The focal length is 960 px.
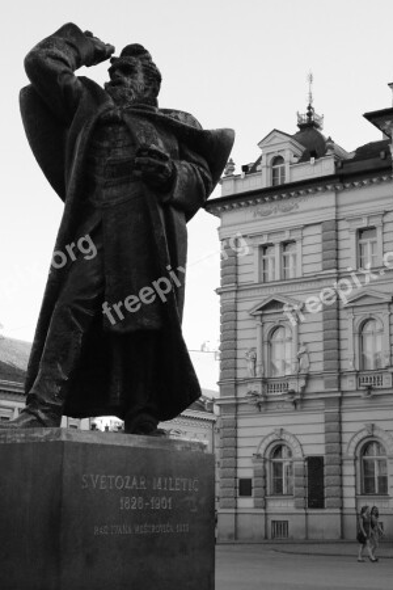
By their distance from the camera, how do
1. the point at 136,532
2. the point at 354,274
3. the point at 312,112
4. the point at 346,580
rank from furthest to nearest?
the point at 312,112, the point at 354,274, the point at 346,580, the point at 136,532

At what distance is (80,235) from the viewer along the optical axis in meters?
6.96

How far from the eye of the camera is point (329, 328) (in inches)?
1443

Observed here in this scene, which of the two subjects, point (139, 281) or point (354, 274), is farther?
point (354, 274)

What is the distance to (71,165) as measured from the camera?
7043 millimetres

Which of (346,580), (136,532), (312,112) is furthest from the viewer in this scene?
(312,112)

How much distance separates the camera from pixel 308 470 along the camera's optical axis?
36206mm

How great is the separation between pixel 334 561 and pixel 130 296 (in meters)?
20.6

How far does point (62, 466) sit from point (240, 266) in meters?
34.1

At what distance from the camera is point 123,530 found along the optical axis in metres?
6.02

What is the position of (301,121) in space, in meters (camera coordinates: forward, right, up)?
(45.41, 4.98, 8.20)

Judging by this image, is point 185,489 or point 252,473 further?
point 252,473

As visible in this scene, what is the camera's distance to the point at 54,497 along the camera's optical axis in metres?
5.64

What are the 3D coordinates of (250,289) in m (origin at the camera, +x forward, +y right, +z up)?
(38.90, 2.21, 0.24)

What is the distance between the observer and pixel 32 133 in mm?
7330

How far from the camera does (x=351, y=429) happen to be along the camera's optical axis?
3564cm

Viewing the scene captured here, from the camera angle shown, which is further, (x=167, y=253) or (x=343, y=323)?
(x=343, y=323)

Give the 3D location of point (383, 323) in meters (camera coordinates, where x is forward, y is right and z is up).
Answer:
(35.46, 6.94, -1.05)

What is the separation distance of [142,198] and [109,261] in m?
0.52

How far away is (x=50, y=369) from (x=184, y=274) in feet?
4.28

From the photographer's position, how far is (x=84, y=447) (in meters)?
5.84

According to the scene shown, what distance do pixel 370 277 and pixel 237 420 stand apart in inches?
313

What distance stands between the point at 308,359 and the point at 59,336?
30934 millimetres
